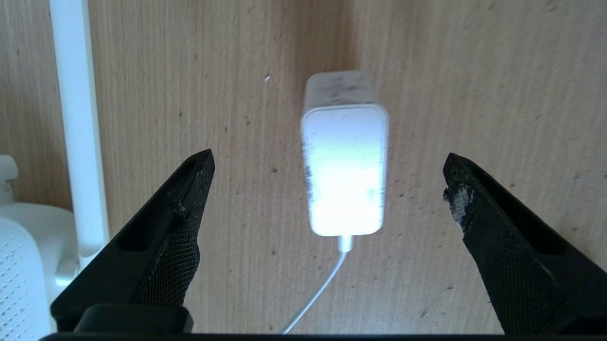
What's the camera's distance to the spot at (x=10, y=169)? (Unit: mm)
206

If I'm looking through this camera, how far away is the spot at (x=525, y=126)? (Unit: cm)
16.7

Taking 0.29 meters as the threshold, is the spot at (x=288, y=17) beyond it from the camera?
No

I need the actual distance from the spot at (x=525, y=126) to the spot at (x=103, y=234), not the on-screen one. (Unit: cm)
26.3

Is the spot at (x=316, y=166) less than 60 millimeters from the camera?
No

